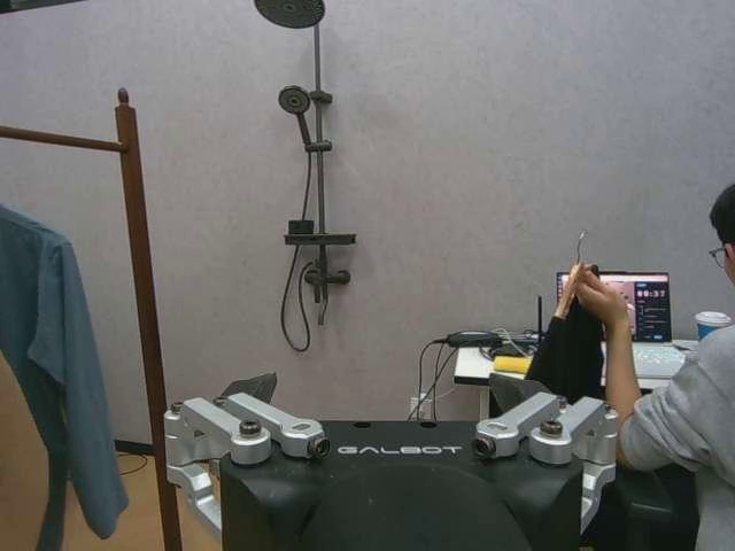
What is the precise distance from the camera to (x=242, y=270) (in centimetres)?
202.7

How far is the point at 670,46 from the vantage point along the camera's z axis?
4.898 feet

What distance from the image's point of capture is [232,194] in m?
1.987

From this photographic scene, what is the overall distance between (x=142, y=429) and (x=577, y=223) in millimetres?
2270

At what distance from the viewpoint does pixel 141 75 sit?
6.629 ft

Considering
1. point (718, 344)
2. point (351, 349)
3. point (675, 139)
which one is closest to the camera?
point (718, 344)

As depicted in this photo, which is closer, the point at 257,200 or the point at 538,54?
the point at 538,54

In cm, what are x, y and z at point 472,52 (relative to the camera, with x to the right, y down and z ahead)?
(40.5, -83.5, 165.0)

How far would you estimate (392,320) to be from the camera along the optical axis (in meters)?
1.882

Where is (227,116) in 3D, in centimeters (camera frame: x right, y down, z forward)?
(-58.2, -70.2, 193.9)

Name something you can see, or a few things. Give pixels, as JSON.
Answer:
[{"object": "garment", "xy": [571, 357]}]

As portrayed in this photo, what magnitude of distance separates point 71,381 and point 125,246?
4.940ft

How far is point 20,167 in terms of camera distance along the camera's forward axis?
2279 millimetres

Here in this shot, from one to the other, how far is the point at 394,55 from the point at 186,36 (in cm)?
93.0

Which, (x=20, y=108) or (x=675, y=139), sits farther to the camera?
(x=20, y=108)

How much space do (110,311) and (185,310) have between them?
1.464ft

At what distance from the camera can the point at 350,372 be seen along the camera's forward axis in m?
1.964

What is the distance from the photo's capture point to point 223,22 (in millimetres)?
1882
